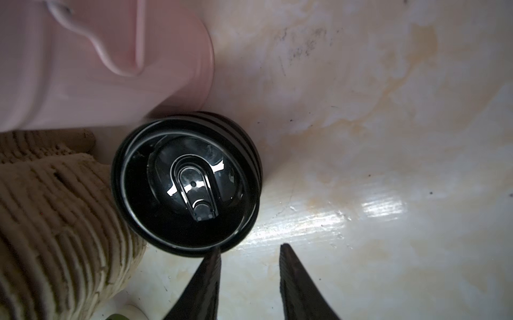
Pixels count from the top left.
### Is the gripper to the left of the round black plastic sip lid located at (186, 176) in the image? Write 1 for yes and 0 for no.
0

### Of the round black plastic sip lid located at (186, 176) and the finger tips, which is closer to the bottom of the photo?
The finger tips.

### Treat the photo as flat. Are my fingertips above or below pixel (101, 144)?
Below.

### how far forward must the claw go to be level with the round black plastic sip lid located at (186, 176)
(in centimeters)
4.2 cm.

